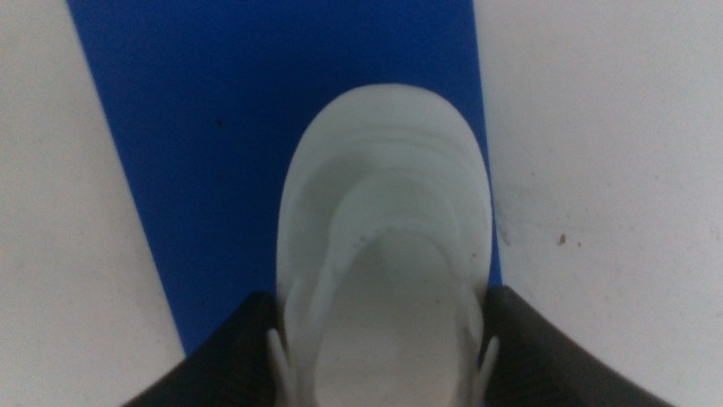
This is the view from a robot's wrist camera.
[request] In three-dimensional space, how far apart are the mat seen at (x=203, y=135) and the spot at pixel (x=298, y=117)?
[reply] about 2.8 cm
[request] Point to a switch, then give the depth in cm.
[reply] I can't spot any switch.
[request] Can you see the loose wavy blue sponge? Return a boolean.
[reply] false
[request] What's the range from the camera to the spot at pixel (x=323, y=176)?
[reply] about 13.5 cm
